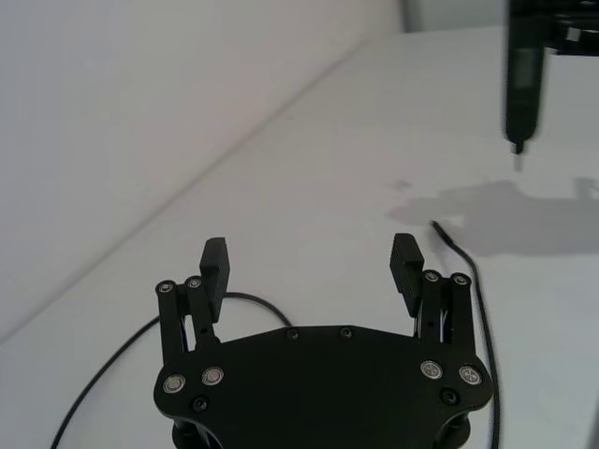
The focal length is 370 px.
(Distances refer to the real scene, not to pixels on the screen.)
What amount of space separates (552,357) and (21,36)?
1.898 feet

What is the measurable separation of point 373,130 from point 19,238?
0.501 meters

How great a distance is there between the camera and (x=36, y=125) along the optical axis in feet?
1.370

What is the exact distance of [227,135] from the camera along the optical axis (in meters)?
0.643

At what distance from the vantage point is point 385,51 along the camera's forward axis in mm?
839

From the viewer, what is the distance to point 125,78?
49.3 cm

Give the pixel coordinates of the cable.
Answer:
(476,276)

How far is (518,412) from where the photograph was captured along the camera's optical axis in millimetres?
228

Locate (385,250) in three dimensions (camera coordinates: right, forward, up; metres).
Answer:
(0.088, 0.374, -0.025)

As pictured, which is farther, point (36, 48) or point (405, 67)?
point (405, 67)

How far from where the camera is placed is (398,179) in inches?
18.41

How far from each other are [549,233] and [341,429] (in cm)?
33.1

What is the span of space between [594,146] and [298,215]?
13.17 inches

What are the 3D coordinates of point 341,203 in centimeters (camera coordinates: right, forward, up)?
(5.2, 45.5, 2.8)

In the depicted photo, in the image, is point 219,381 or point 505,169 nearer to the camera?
point 219,381

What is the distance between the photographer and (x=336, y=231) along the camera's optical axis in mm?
413

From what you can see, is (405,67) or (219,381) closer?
(219,381)

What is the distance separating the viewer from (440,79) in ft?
2.184
